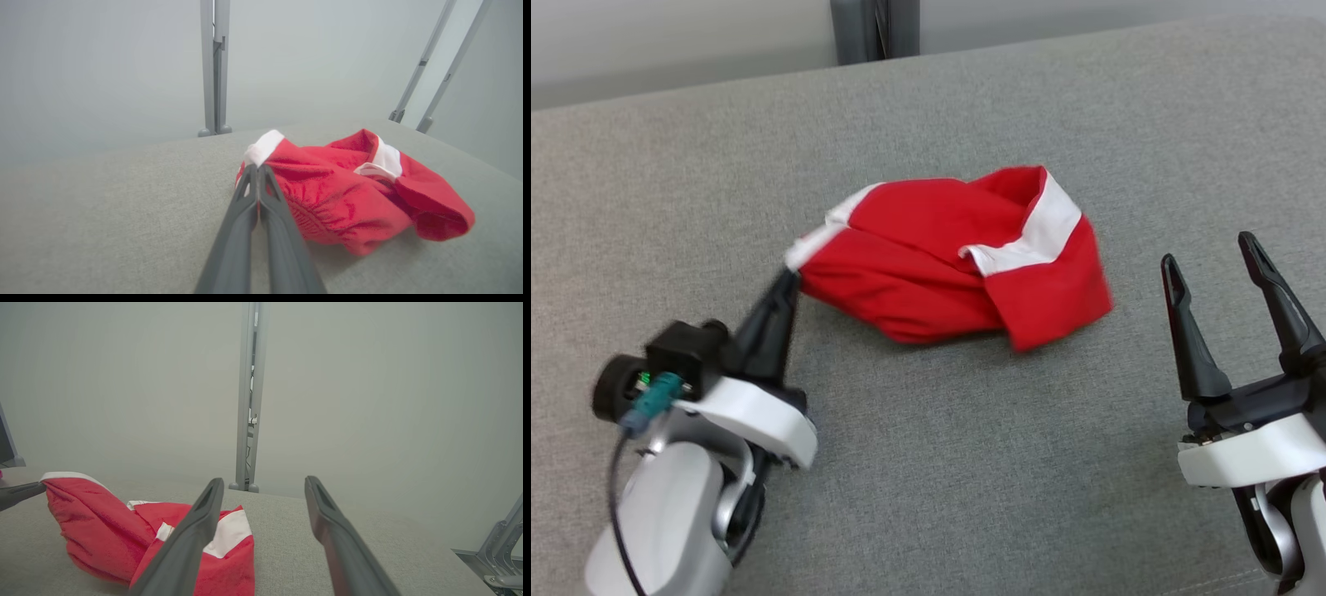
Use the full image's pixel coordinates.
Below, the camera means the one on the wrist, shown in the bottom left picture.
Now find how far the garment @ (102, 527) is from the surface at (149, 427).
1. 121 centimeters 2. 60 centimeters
2
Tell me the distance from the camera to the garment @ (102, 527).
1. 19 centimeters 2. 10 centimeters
1
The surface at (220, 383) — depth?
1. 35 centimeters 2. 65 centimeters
2
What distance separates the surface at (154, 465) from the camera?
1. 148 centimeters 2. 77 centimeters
2
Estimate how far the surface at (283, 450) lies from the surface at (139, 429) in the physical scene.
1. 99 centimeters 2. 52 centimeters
2
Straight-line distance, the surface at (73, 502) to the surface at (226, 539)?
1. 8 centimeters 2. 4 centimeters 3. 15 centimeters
3
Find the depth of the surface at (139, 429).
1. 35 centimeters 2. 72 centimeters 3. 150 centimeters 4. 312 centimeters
2
